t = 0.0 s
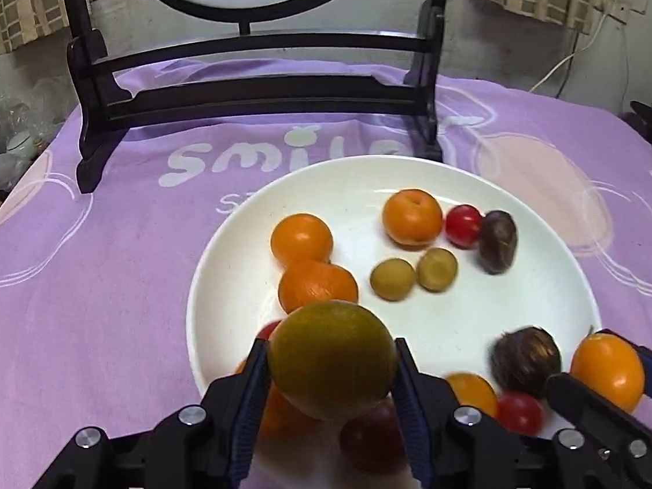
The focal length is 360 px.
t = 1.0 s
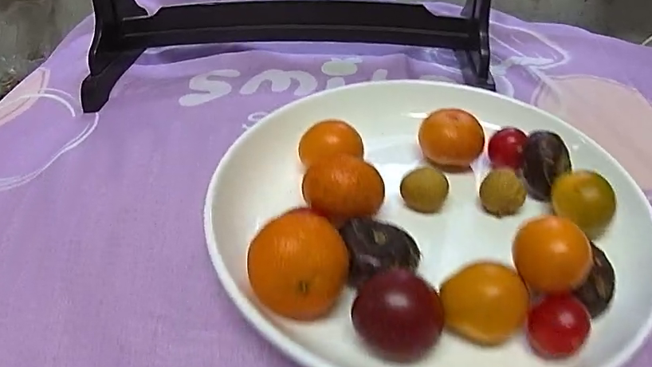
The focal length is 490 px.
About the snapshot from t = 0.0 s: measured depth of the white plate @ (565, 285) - 21 centimetres
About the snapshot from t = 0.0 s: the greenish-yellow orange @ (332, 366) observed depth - 9 centimetres
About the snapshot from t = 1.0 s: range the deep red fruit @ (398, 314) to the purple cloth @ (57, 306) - 18 centimetres
